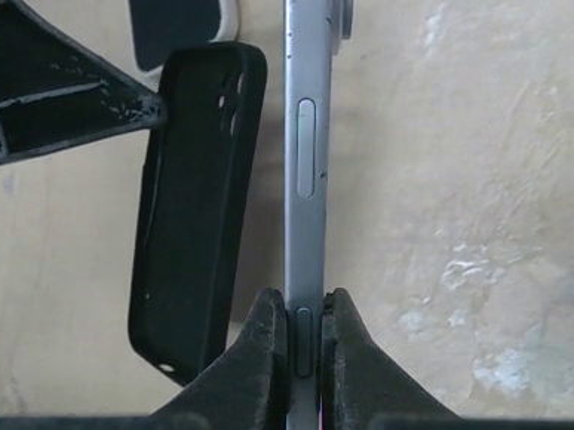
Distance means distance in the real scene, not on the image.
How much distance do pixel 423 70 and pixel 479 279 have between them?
94 millimetres

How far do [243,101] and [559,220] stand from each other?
0.135 metres

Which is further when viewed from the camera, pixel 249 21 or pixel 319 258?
pixel 249 21

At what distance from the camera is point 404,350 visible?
0.282 metres

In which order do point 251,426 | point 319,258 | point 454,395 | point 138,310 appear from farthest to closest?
point 138,310 → point 454,395 → point 319,258 → point 251,426

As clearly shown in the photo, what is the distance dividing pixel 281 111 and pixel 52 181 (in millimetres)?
196

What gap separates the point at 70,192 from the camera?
43.1cm

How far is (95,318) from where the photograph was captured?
1.347 feet

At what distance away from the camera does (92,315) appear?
0.412m

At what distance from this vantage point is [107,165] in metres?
0.409

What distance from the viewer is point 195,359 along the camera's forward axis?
11.33 inches

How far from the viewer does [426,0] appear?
28.4 centimetres

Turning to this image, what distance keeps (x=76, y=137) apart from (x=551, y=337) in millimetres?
214

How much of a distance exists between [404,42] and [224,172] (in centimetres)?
9.9

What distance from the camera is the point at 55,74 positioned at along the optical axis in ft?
0.910

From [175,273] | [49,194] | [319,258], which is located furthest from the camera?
[49,194]

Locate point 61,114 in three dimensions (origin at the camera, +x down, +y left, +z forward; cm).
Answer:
(-4.3, 9.6, 28.0)

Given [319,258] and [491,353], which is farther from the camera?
[491,353]

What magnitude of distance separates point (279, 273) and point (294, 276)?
0.209m

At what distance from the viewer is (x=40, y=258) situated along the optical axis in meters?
0.448

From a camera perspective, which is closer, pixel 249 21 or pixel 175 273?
pixel 175 273

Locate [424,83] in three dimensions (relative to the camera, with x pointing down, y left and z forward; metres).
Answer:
(-0.057, -0.061, 0.282)

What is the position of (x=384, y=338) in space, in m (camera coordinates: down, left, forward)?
(0.056, -0.044, 0.288)
